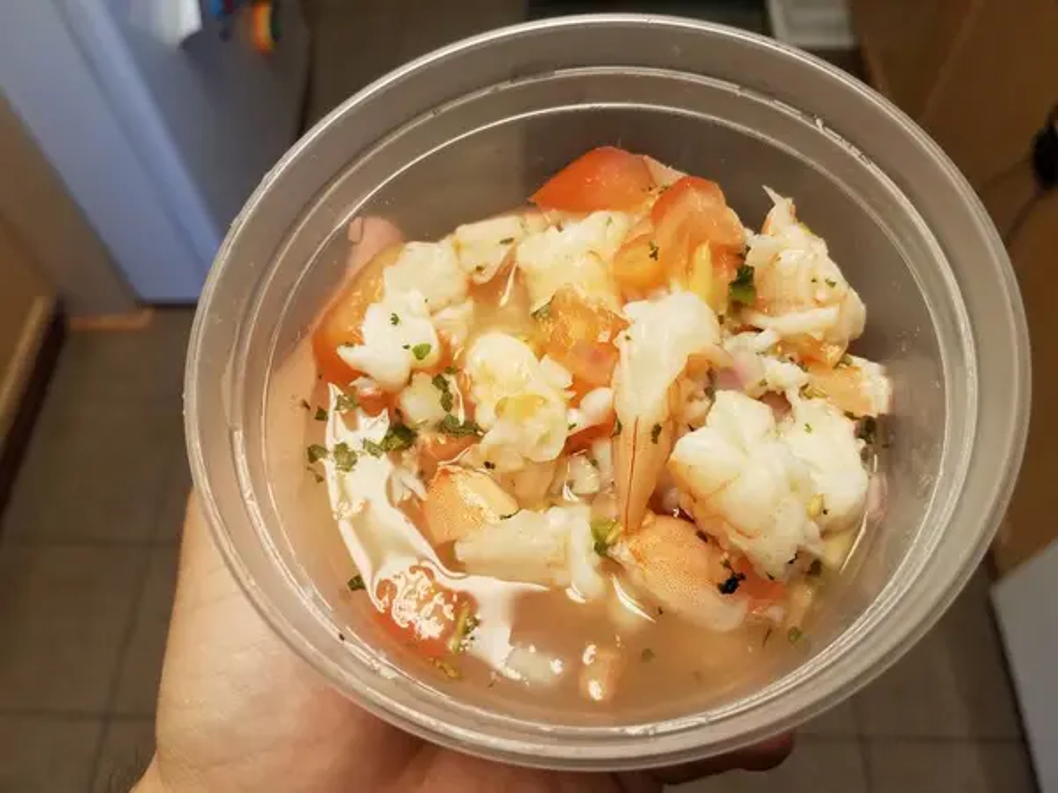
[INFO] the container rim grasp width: 11.3 cm
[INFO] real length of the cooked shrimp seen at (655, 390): 3.4 cm
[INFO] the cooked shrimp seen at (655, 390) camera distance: 21.7 cm
